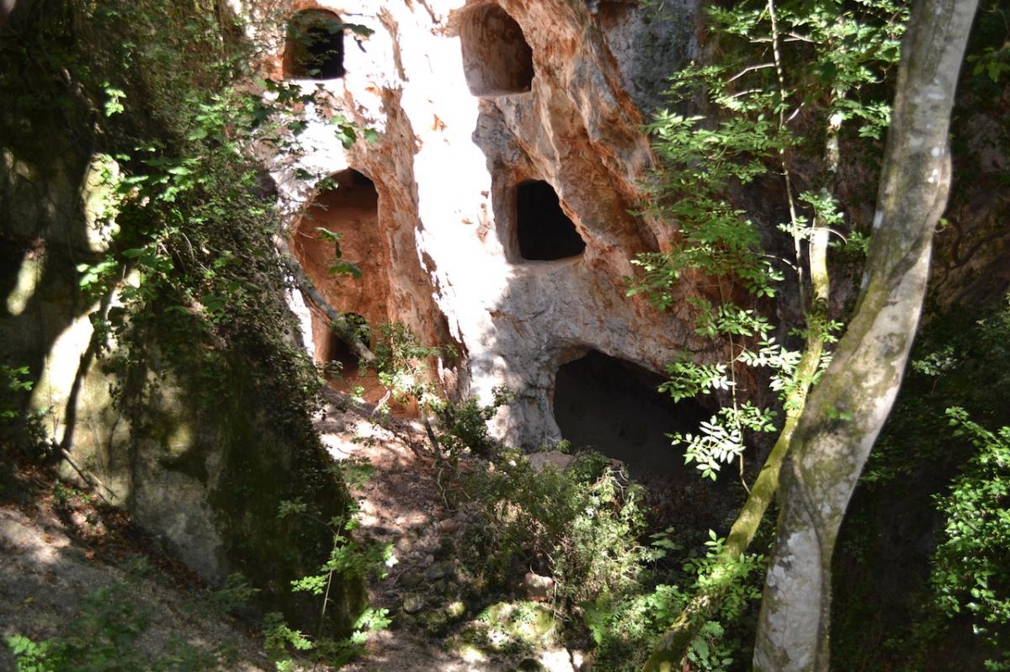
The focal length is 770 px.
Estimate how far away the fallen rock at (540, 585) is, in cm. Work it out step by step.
Edge pixels: (521, 586), (555, 586)
Real size: about 33.4 cm
Size in the image = 555 - 521 = 34 px
Depth = focal length * real size / size in the image = 770 * 33.4 / 34 = 756.4 cm
